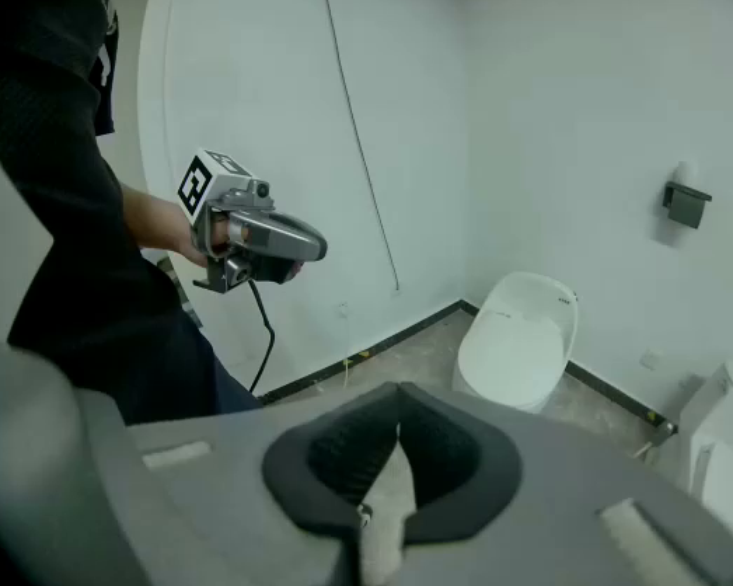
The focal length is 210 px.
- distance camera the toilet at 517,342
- 69.8 centimeters
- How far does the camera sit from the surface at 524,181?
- 84.6 centimeters
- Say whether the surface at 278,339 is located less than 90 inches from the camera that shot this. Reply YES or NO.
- YES
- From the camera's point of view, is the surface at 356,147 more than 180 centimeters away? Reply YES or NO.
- NO
